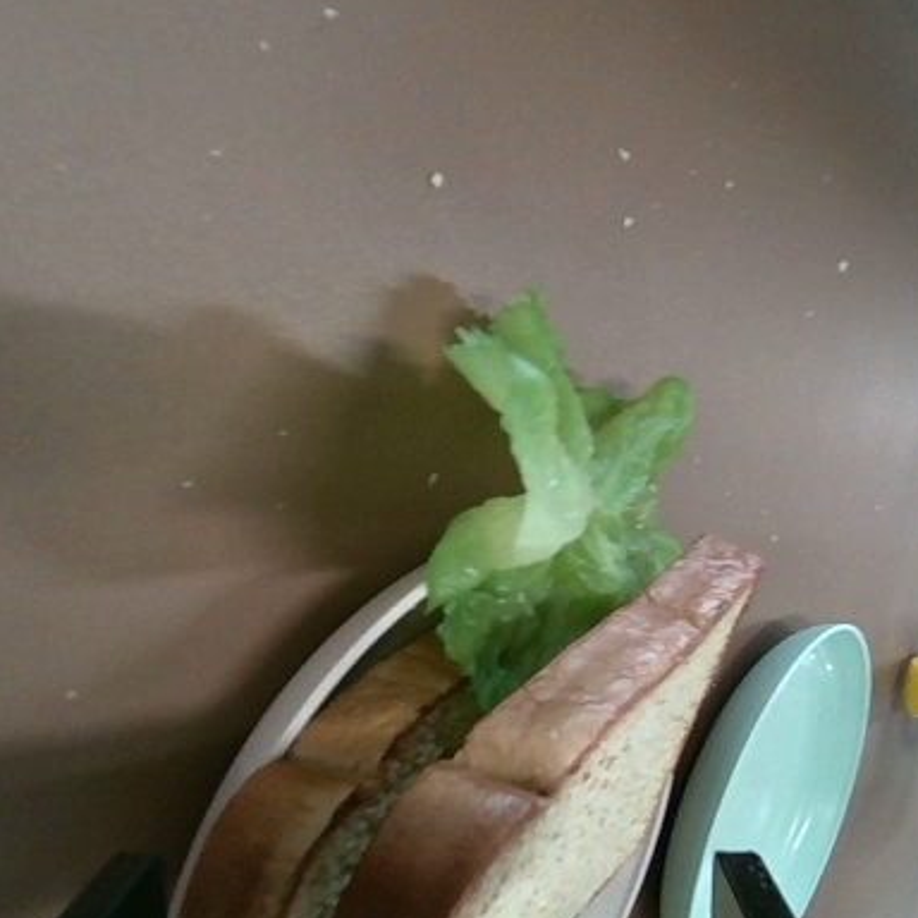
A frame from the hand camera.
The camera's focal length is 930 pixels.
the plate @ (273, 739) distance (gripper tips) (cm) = 4.4
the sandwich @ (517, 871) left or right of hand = right
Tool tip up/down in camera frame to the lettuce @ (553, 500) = up
